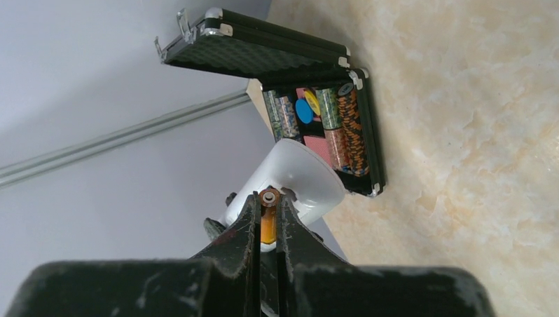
1. Determine whether the point at (304, 237) is located at a distance greater than 5 inches from the camera. (yes/no)
no
2. What distance is the point at (326, 125) from the camera at? Answer in a sentence.
It's about 20.1 inches away.
3. Can you measure the point at (326, 125) to the point at (51, 67)? Tell me briefly.
~18.3 inches
